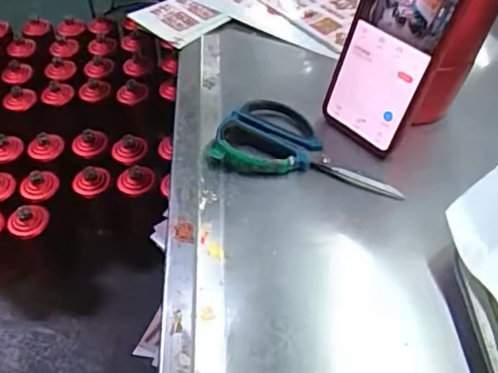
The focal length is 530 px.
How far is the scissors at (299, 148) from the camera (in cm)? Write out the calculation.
Edges: (207, 161), (401, 193)
Actual size parallel to the image plane ≈ 17.4 cm
Size in pixels = √((401 − 207)² + (193 − 161)²) = 197 px
Depth = focal length × actual size / size in pixels = 530 × 17.4 / 197 = 46.8 cm
